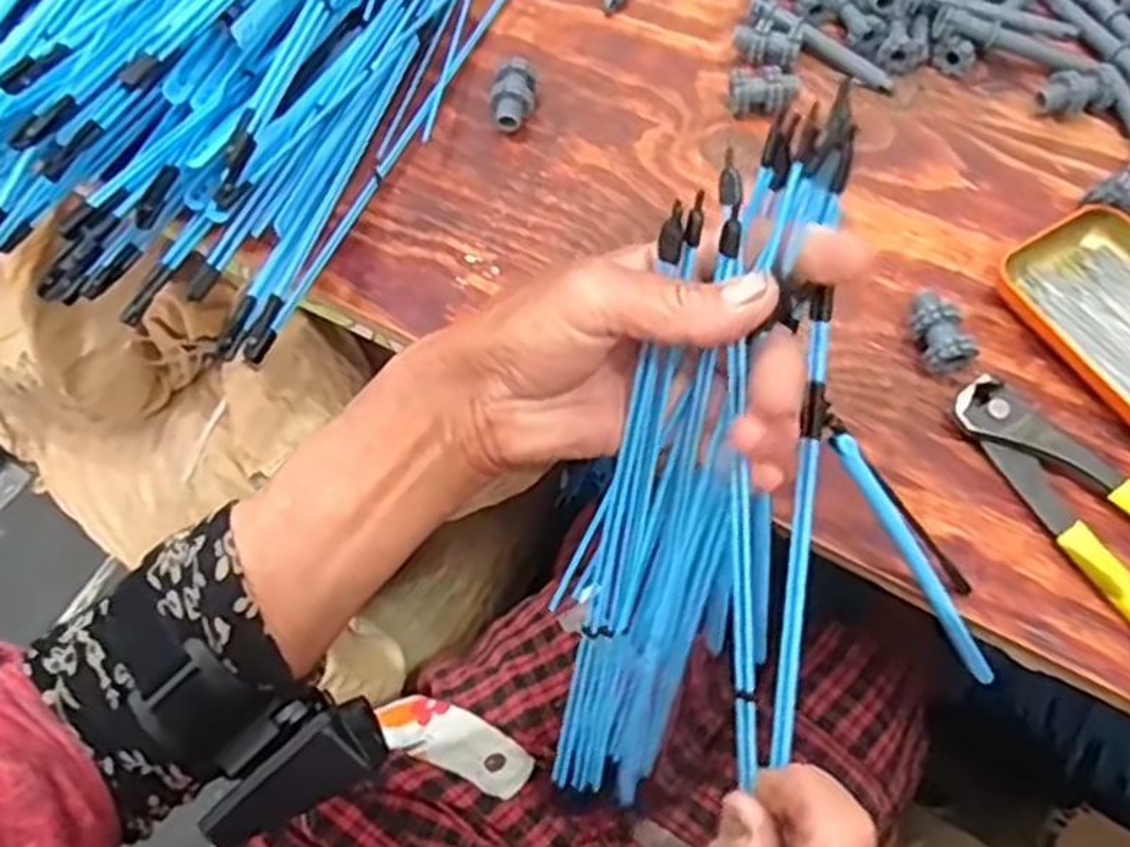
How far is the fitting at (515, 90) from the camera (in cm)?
51.1
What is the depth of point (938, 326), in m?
0.422
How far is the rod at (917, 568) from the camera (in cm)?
37.1
